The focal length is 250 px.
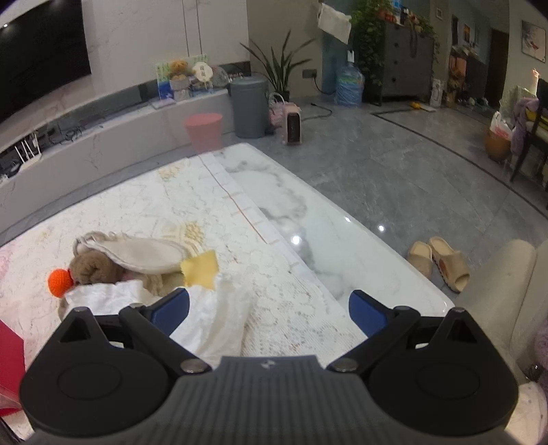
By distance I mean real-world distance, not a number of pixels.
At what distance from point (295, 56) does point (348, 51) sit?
21.87 inches

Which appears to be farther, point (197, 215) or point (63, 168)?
point (63, 168)

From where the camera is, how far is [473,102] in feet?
10.189

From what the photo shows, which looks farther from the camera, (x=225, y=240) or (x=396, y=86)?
(x=396, y=86)

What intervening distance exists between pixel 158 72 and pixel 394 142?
1.709 meters

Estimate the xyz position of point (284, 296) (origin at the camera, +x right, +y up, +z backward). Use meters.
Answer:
(0.015, -0.075, -0.284)

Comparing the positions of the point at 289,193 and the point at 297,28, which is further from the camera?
the point at 297,28

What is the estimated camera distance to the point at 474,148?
5.304 ft

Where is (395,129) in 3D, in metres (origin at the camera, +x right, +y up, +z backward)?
(0.996, 0.812, -1.775)

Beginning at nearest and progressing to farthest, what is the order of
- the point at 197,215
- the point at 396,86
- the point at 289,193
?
the point at 197,215
the point at 289,193
the point at 396,86

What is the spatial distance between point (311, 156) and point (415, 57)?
224.4 centimetres

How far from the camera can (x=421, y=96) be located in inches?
101.35

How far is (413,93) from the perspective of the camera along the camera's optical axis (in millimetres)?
2444

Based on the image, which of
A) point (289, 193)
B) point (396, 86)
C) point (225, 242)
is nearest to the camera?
point (225, 242)

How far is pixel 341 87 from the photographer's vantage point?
2.122m

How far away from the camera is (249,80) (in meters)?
1.413

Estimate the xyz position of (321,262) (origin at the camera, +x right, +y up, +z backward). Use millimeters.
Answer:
(64, -40, -323)

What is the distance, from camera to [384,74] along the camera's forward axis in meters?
2.054

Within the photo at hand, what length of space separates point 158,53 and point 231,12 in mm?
626

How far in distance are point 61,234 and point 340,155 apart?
4.522ft

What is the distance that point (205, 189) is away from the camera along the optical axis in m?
0.458

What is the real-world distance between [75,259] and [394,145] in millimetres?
1783

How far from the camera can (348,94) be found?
2.132 m
